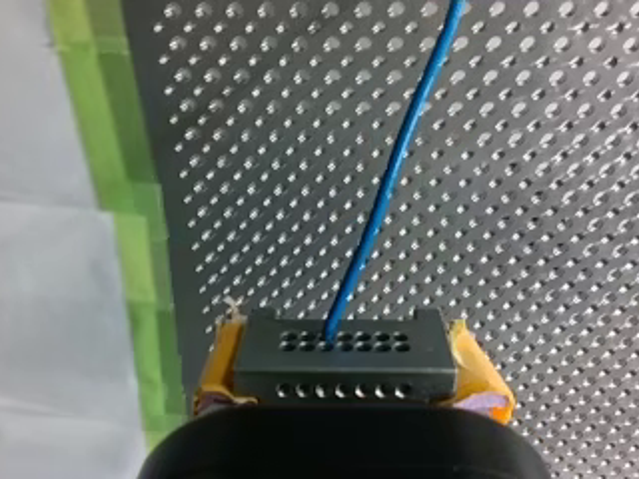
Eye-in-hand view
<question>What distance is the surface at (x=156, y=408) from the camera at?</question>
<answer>Approximately 56.0 cm.</answer>
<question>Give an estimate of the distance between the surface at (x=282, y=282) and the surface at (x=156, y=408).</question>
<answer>19.3 cm</answer>
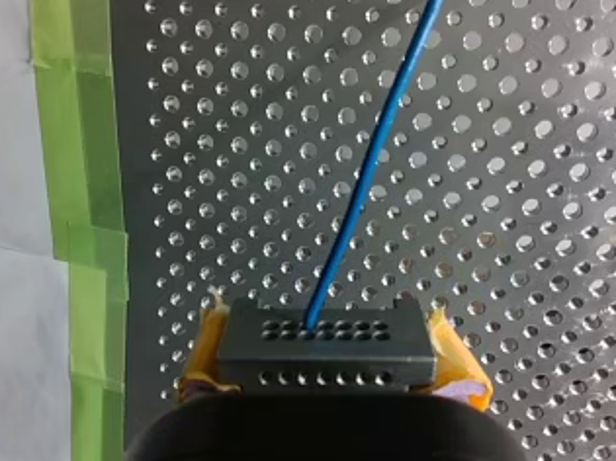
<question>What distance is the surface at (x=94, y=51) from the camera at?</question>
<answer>Approximately 33.6 cm.</answer>
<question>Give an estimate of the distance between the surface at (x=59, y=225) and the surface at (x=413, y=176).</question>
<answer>22.1 cm</answer>
